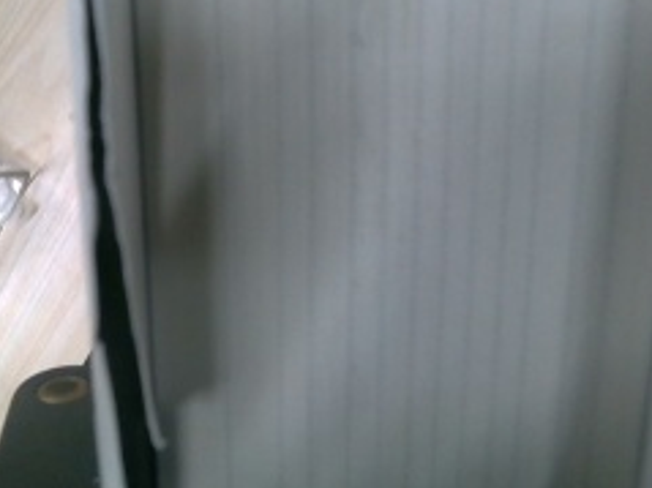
The distance between the lens and pixel (x=23, y=110) is 25 centimetres.
From the camera's viewpoint, the closer of pixel (x=36, y=361) and pixel (x=320, y=20) is pixel (x=320, y=20).
From the lens, pixel (x=20, y=23) is about 24 centimetres away.
Pixel (x=241, y=437) sits 6 centimetres from the camera.
By my estimate, pixel (x=235, y=219) is 6 centimetres from the camera.
Along the camera's viewing axis, pixel (x=342, y=350) is 6 centimetres out.
The 3D distance between pixel (x=320, y=20) and pixel (x=235, y=219) comes to 2 centimetres.
